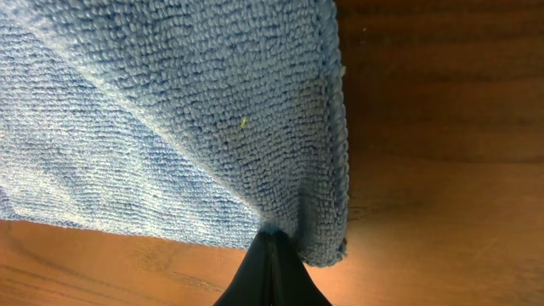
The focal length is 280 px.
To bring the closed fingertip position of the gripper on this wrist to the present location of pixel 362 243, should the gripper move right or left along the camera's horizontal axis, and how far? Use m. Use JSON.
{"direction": "right", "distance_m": 0.029}

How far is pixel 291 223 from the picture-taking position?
3.40 inches

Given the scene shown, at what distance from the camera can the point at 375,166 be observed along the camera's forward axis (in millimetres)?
72

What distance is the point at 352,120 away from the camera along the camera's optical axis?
0.220 feet

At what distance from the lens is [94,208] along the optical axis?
109 millimetres

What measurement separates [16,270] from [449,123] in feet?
0.781

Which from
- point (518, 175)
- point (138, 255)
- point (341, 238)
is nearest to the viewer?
point (518, 175)

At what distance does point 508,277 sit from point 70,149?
0.143 m

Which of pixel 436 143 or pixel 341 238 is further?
pixel 341 238

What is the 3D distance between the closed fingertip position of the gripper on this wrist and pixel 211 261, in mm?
31

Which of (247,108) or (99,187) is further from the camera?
(99,187)

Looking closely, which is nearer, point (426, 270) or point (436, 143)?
point (436, 143)

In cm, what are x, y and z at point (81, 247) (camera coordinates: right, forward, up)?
(-9.2, 13.3, -4.7)

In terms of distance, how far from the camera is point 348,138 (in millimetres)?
70

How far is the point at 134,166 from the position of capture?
9.1 centimetres

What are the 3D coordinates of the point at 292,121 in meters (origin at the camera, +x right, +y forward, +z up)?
(0.006, 0.069, 0.008)

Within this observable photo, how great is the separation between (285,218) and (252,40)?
52mm

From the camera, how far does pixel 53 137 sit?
0.092 meters

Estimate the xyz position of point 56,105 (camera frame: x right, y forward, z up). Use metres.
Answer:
(-0.066, 0.085, 0.014)

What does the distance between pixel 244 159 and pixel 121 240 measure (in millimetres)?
83

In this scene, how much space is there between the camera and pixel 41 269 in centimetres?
15.9

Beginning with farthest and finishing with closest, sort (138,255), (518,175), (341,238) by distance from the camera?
(138,255) > (341,238) > (518,175)

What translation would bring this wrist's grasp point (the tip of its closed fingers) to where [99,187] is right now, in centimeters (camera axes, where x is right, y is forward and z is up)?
(-6.3, 0.6, 2.2)

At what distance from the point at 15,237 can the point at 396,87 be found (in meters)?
0.193

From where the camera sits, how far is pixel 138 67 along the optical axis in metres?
0.066

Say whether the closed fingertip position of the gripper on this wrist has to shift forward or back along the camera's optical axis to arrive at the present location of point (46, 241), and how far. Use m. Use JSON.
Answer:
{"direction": "forward", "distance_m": 0.045}

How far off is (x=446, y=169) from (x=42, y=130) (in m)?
0.122
